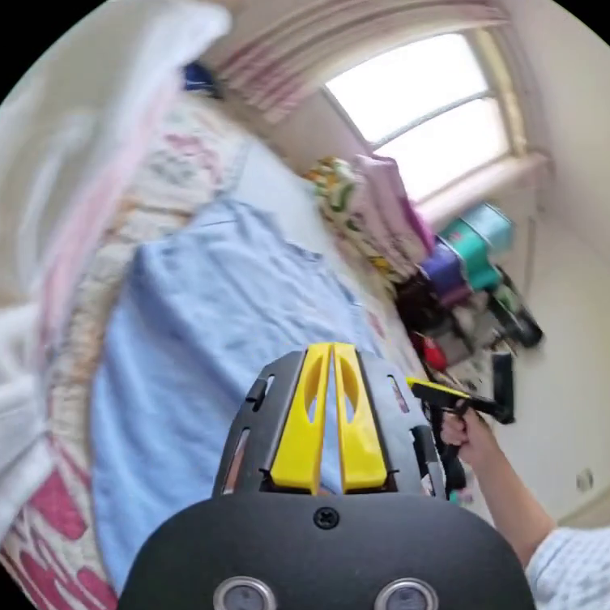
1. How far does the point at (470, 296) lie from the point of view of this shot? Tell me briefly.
Its depth is about 2.00 metres.
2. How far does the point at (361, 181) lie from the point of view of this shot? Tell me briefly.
Its depth is about 1.25 metres.
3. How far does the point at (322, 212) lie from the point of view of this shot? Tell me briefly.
Its depth is about 1.34 metres.
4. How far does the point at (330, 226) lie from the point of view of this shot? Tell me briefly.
Its depth is about 1.34 metres.
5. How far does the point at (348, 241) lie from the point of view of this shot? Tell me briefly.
Its depth is about 1.44 metres.
